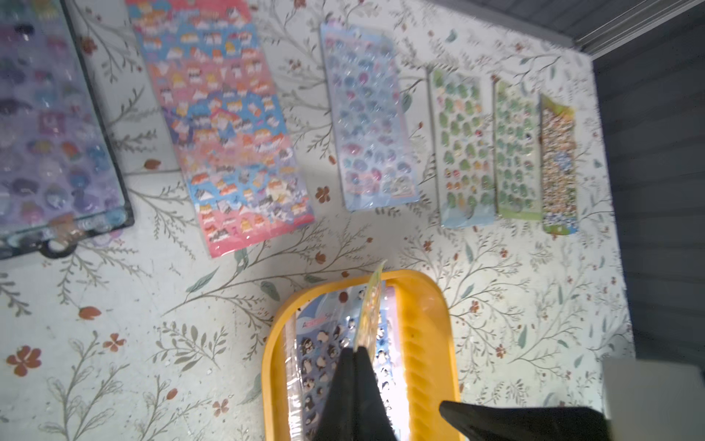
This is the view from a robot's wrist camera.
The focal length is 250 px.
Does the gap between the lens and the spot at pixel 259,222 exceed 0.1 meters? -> Yep
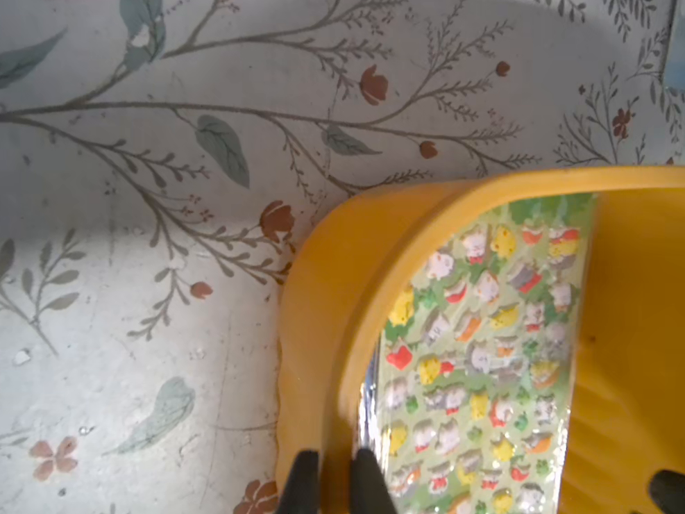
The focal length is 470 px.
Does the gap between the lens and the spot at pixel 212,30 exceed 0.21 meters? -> Nope
